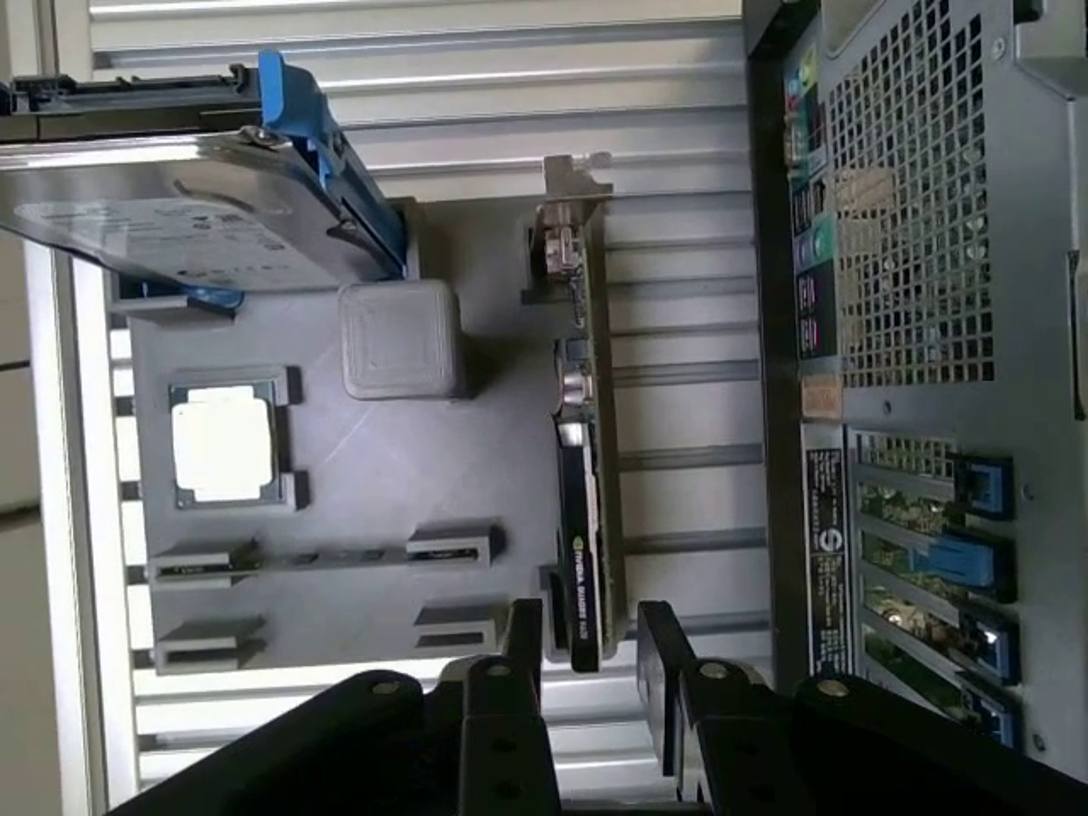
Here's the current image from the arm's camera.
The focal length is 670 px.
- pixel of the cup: No cup visible.
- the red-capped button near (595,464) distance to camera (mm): No red-capped button visible.
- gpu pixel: (580,475)
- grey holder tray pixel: (376,492)
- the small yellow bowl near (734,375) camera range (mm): Not found.
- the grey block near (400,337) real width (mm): 29
